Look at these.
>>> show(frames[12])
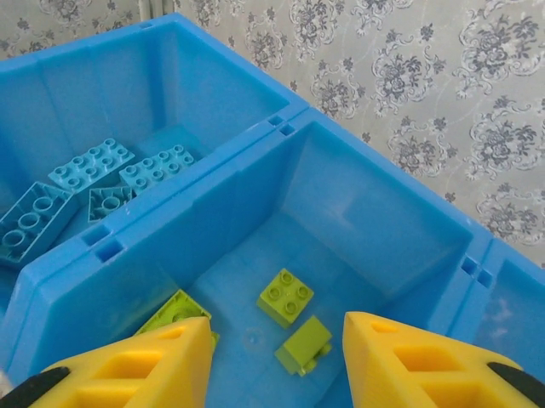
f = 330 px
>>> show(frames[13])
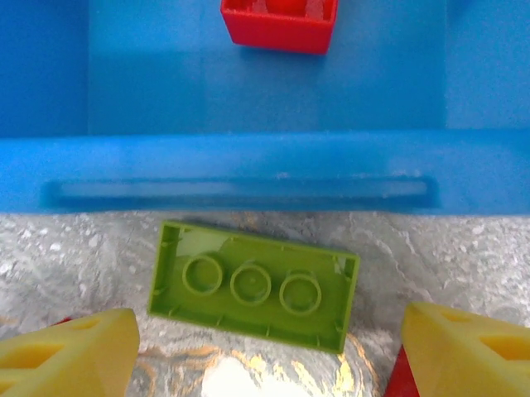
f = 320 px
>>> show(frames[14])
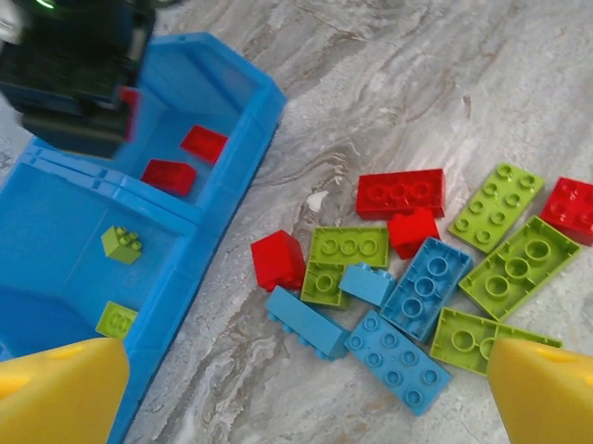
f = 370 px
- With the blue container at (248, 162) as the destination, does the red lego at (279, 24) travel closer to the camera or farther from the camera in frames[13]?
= closer
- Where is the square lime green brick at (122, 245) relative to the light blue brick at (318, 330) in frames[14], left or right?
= left
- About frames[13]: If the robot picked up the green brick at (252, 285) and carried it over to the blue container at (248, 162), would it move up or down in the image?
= up
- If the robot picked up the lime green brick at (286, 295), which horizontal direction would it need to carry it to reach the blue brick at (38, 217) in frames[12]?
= left
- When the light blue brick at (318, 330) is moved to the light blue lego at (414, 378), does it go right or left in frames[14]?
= right
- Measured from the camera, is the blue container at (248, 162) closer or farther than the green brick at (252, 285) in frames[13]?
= closer
